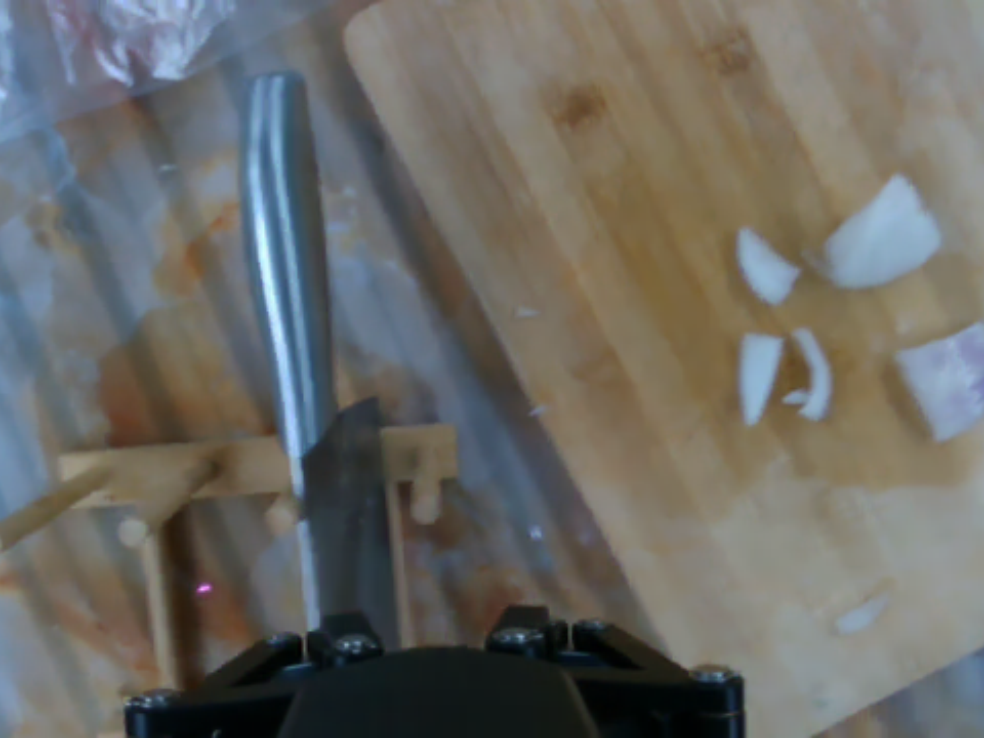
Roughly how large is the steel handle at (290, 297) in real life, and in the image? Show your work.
True size ~ 11.6 cm
Opposite edges: (267, 77), (307, 452)
Size in the image = sqrt((307 - 267)**2 + (452 - 77)**2) = 377 px
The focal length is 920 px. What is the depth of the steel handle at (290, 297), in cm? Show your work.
Depth = focal length * true size / size in the image = 920 * 11.6 / 377 = 28.3 cm
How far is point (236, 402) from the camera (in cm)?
38.3
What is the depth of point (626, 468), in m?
0.370
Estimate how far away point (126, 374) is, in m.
0.381
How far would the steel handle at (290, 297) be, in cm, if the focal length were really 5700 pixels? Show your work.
Depth = focal length * true size / size in the image = 5700 * 11.6 / 377 = 175.4 cm
